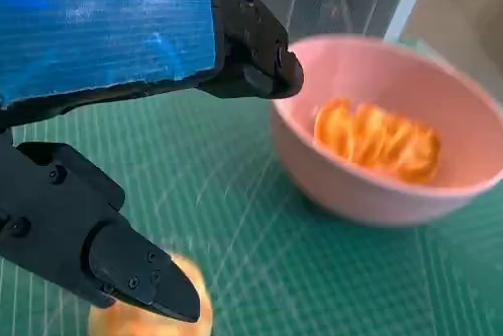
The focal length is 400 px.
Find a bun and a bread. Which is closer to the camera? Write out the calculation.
Bun: pixel (152, 328), depth ≈ 19.8 cm
Bread: pixel (378, 142), depth ≈ 34.5 cm
Comparison: 19.8 < 34.5
Answer: bun
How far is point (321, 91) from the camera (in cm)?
39.8
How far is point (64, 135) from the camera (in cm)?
38.4
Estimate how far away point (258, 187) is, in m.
0.360
